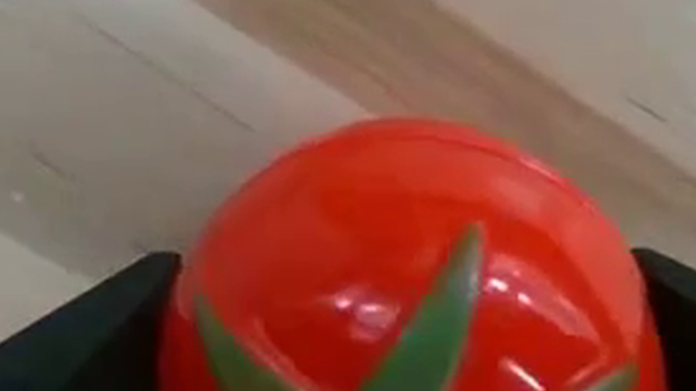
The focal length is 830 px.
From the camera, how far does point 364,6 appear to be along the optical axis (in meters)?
0.111

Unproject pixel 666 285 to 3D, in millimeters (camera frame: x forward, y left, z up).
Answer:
(94, -36, -10)

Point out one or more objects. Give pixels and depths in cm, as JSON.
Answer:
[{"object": "red tomato", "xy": [405, 356], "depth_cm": 7.7}]

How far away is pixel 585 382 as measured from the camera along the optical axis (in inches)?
3.10

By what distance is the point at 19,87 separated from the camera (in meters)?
0.114

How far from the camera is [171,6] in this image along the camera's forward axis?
11.0 cm

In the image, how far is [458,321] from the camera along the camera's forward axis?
3.03 inches

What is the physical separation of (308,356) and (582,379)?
0.084 ft

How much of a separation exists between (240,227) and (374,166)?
0.015m

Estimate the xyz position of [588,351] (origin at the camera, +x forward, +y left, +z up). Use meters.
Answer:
(0.079, -0.022, -0.015)

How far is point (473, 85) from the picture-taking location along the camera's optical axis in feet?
0.375

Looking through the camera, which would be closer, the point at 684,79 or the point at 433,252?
the point at 433,252

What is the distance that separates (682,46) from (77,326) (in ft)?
0.281

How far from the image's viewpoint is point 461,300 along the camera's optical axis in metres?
0.077

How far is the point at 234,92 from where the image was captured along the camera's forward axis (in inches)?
4.50

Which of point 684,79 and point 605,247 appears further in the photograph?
point 684,79
